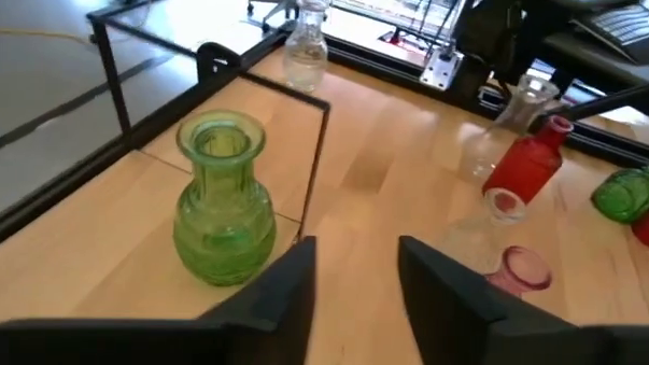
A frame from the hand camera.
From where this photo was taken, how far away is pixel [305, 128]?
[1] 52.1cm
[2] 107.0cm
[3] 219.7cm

1

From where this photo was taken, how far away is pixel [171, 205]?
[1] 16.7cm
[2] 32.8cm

2

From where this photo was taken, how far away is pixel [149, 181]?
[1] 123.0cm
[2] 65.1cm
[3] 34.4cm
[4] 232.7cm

3

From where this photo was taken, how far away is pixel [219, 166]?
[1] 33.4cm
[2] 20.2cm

2

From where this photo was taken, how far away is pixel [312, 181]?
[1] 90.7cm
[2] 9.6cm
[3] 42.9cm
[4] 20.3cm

3

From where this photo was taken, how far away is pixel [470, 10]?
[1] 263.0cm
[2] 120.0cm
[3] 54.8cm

3

